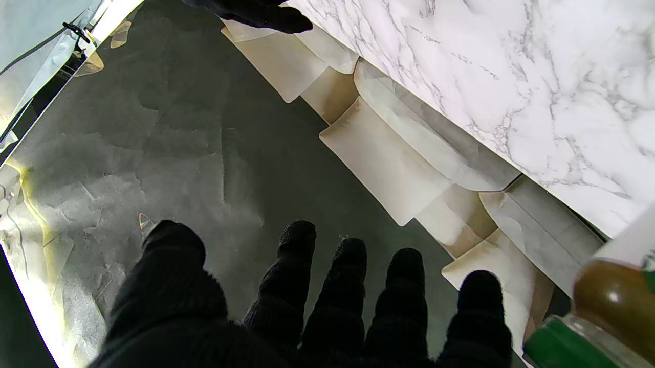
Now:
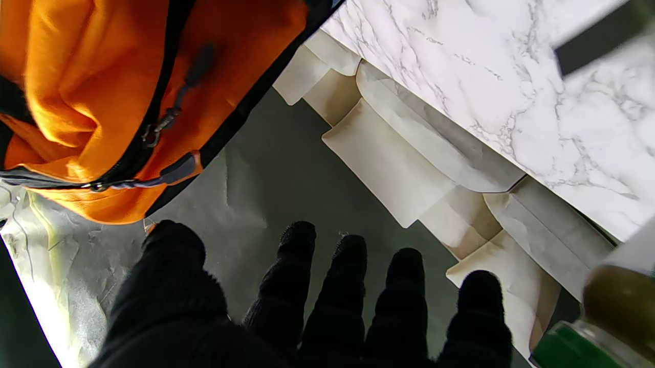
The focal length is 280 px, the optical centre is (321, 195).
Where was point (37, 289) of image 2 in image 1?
[31, 285]
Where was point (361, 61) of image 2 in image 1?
[359, 59]
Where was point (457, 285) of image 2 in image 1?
[454, 284]
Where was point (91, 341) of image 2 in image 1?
[86, 338]
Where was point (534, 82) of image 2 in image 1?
[529, 81]
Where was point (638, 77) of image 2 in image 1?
[632, 77]
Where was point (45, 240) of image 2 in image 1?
[40, 237]
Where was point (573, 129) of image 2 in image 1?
[567, 128]
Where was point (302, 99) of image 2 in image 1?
[299, 97]
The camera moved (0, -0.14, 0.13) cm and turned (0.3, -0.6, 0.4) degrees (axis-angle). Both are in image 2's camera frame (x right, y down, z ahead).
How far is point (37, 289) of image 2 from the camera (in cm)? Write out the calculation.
Match in image 1: (31, 285)
Lens distortion: too large to triangulate
Depth ≈ 81.3 cm
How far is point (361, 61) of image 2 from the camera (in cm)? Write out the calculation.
Match in image 1: (359, 59)
Lens distortion: small
Corrected for the turn = (359, 59) rotated by (-0.3, 0.6, -0.4) degrees = (361, 60)
Shift in y = 60 - 61 = -1 px, too small to triangulate
Depth ≈ 70.6 cm
